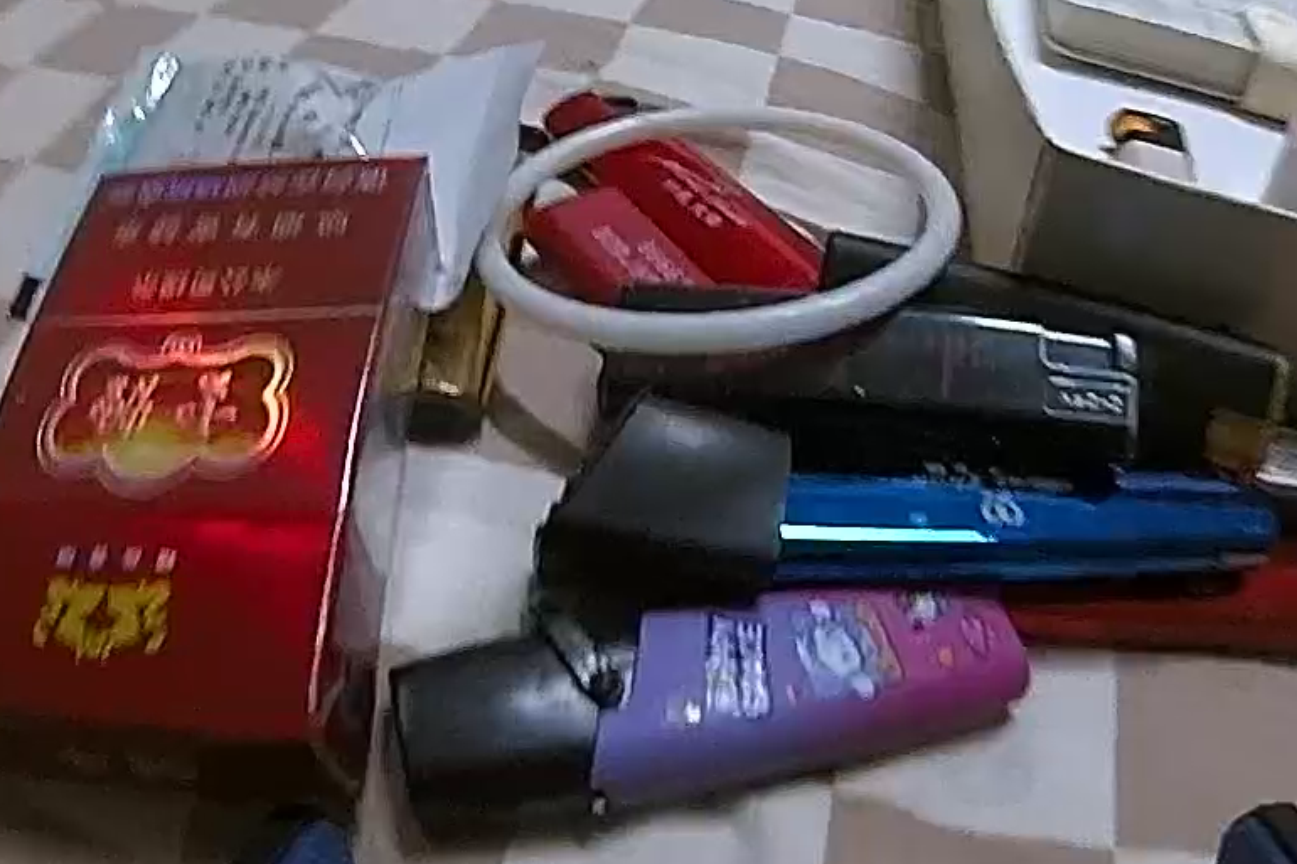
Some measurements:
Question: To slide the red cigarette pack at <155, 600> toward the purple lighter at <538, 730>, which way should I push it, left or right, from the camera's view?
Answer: Right

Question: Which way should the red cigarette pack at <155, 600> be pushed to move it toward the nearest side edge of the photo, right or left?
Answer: Left

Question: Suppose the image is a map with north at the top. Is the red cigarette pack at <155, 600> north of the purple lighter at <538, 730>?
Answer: Yes

